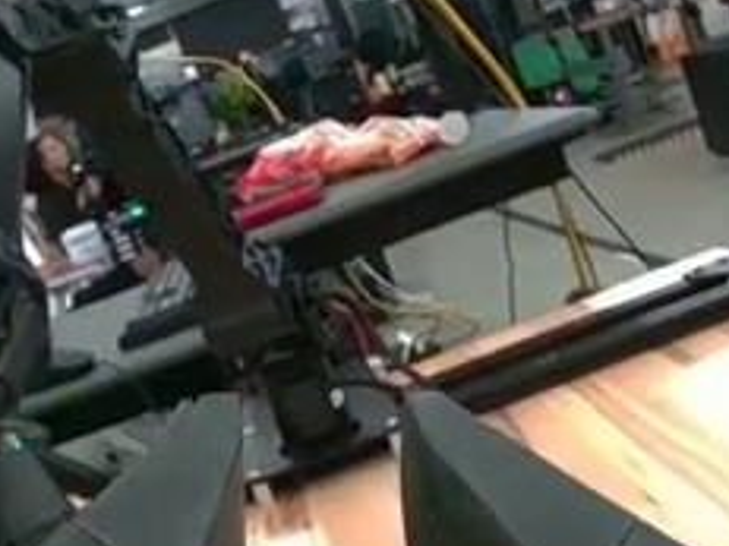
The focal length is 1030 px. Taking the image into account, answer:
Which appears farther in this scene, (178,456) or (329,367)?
(329,367)

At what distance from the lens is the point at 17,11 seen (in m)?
0.524

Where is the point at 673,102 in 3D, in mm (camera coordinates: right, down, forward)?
(1519, -852, 5318)

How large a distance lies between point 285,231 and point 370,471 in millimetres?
381

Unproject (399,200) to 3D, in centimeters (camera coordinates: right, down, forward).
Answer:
(3.2, -7.4, 106.2)

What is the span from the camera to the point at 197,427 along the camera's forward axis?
0.308 ft

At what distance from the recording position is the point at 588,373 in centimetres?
77.0

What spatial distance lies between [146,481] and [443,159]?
1.041 metres

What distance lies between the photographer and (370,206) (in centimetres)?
105.4

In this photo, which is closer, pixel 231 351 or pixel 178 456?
pixel 178 456

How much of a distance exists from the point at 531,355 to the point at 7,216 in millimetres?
459

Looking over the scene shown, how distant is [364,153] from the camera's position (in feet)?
3.824

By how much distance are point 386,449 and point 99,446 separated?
37.0cm

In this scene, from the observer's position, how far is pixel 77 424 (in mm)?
1020

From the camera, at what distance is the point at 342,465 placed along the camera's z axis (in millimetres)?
748

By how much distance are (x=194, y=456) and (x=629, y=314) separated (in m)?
0.762

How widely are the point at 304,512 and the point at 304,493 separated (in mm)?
31

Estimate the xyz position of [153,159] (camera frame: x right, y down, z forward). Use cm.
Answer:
(-13.7, -7.3, 65.0)

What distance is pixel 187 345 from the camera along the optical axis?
1.025m

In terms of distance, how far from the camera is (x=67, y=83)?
601 millimetres
